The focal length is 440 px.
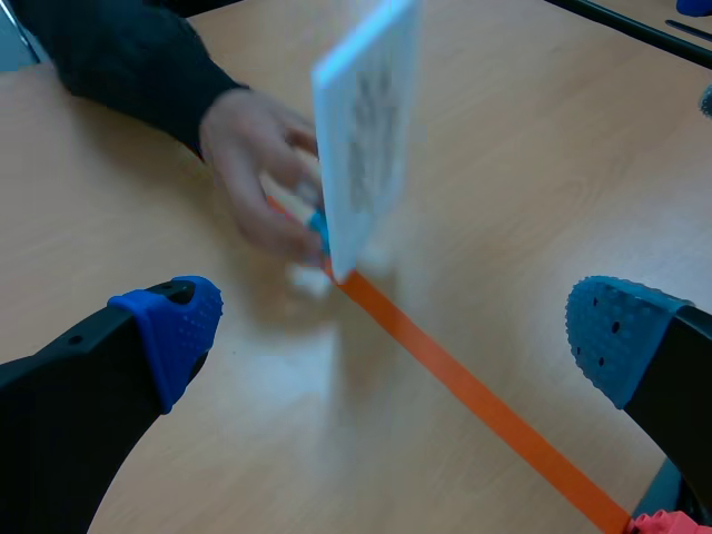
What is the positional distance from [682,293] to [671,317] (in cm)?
33.0

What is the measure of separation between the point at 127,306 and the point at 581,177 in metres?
0.427

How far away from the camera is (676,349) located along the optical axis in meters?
0.079

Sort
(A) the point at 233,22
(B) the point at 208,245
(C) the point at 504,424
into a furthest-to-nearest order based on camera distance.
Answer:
(A) the point at 233,22, (B) the point at 208,245, (C) the point at 504,424

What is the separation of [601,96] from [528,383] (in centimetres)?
37.2

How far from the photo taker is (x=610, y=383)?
9.6 cm

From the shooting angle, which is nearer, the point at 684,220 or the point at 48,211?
the point at 48,211

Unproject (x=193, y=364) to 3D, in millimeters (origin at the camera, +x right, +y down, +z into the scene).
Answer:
(-39, 21, 102)

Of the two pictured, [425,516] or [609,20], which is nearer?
[425,516]

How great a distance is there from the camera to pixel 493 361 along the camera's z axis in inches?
11.89

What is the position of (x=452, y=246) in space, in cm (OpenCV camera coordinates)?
(7.5, -2.4, 35.7)

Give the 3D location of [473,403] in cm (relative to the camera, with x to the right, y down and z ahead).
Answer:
(7.4, 8.3, 28.5)

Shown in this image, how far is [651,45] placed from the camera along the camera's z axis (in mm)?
562

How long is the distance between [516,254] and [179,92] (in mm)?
290

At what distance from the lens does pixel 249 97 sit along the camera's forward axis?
0.299m

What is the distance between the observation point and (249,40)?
51.3cm

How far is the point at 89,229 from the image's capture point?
0.347 m

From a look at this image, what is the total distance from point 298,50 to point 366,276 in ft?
1.059

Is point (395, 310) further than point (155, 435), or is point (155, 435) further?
point (395, 310)

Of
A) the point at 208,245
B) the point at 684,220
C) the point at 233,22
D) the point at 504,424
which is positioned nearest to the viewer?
the point at 504,424

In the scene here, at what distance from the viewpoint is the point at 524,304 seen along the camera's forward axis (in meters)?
0.329

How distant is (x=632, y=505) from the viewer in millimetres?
255

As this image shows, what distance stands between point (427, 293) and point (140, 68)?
0.923 feet
